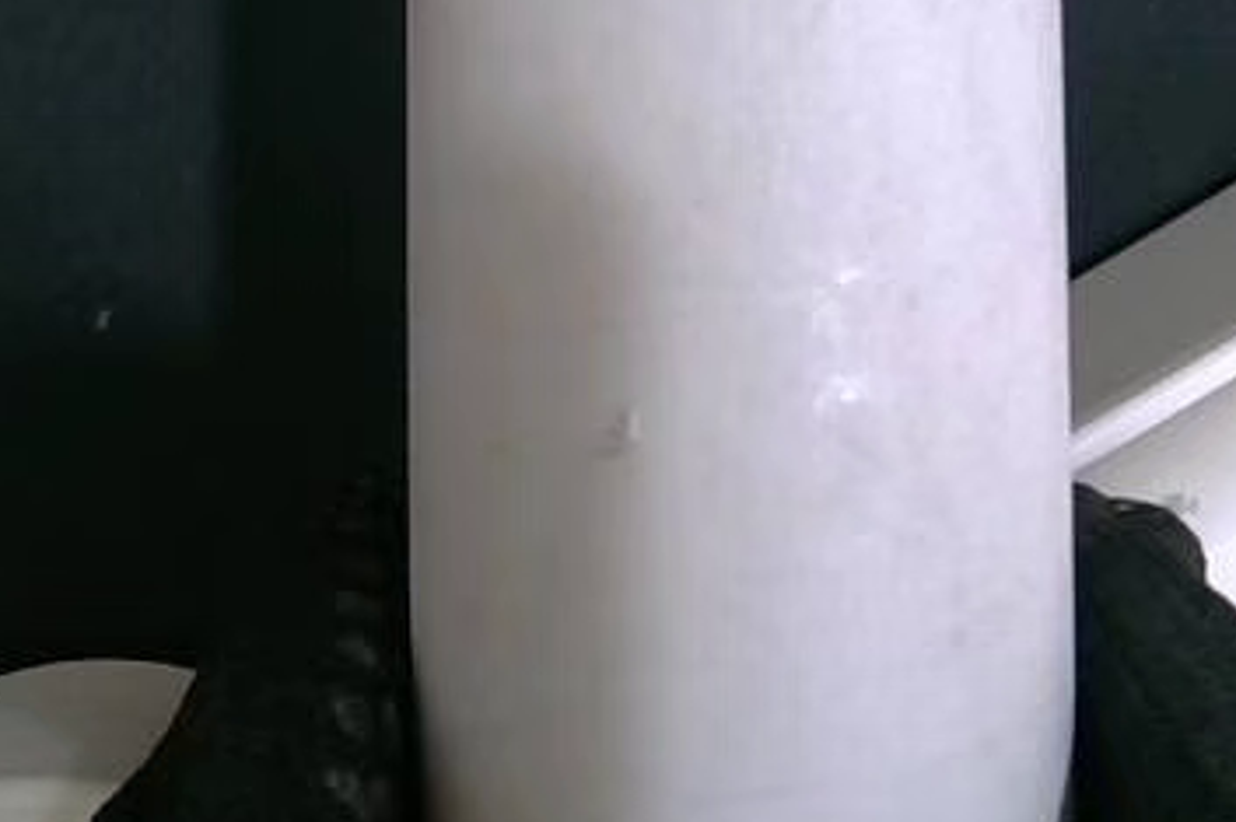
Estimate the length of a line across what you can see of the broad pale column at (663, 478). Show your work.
True size ~ 3.4 cm
Edges: (415, 480), (1067, 477)
Size in the image = sqrt((1067 - 415)**2 + (480 - 477)**2) = 652 px
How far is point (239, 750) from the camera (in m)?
0.069
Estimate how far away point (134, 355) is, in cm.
14.8
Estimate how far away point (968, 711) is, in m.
0.066
